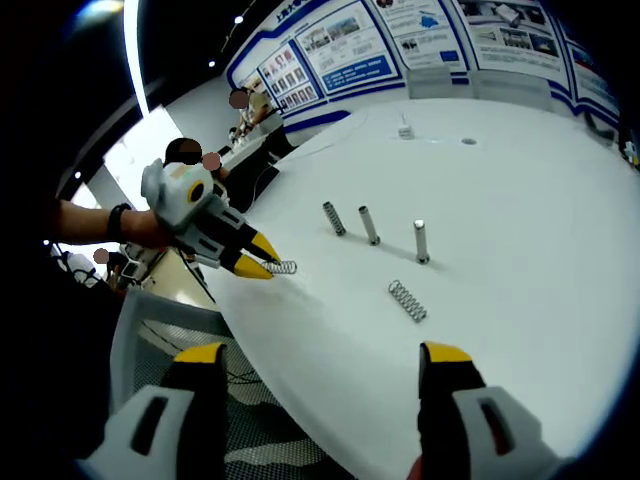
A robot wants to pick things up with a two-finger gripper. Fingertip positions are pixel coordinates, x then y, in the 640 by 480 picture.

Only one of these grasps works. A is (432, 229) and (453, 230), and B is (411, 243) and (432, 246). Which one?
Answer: B

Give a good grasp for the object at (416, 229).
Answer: [[406, 235], [438, 253]]

